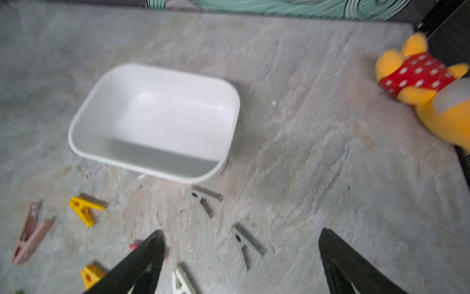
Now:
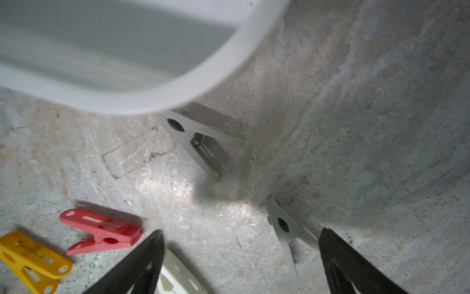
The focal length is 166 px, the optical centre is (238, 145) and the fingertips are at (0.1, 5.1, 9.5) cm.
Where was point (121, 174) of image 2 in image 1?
[164, 222]
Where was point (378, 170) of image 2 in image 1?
[276, 210]
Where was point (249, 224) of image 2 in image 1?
[224, 245]
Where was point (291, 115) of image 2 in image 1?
[239, 189]
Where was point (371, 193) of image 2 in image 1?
[277, 222]
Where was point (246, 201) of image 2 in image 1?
[222, 231]
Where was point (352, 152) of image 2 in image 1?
[264, 203]
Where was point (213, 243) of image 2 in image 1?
[205, 260]
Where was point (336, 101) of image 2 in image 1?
[255, 183]
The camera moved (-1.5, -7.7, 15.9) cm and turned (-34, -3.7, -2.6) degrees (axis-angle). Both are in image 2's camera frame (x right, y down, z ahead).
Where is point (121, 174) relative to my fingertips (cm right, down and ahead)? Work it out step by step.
Match in image 1: (164, 222)
Lens distortion: small
Corrected for the turn = (164, 222) rotated by (34, 3.7, 2.6) degrees = (181, 115)
Disparity in x = 181 - 121 = 60 px
Pixels from centre = 181 - 238 = -57 px
Depth = (focal length * move right - pixels from centre * move ahead) / disparity = (166 * (-1.5) - (-57) * 15.9) / 60 = (-249 - (-906.3)) / 60 = 657.3 / 60 = 11.0 cm
Right of the camera = (x - centre x) * depth / focal length = (121 - 238) * 11.0 / 166 = -7.8 cm
Down from the camera = (y - centre y) * depth / focal length = (174 - 145) * 11.0 / 166 = 1.9 cm
From the fingertips = (right, down, depth) - fingertips = (-7.8, 1.9, 11.0) - (0.1, 5.1, 9.5) = (-7.9, -3.2, 1.5) cm
If I closed now, would that point be between the fingertips? no
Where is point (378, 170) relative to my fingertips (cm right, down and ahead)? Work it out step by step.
Match in image 1: (276, 210)
Lens distortion: small
Corrected for the turn = (276, 210) rotated by (34, 3.7, 2.6) degrees = (285, 110)
Disparity in x = 285 - 378 = -93 px
Pixels from centre = 285 - 238 = 47 px
Depth = (focal length * move right - pixels from centre * move ahead) / disparity = (166 * (-1.5) - 47 * 15.9) / (-93) = (-249 - 747.3) / (-93) = -996.3 / (-93) = 10.7 cm
Right of the camera = (x - centre x) * depth / focal length = (378 - 238) * 10.7 / 166 = 9.0 cm
Down from the camera = (y - centre y) * depth / focal length = (170 - 145) * 10.7 / 166 = 1.6 cm
From the fingertips = (right, down, depth) - fingertips = (9.0, 1.6, 10.7) - (0.1, 5.1, 9.5) = (8.9, -3.5, 1.2) cm
If I closed now, would that point be between the fingertips? no
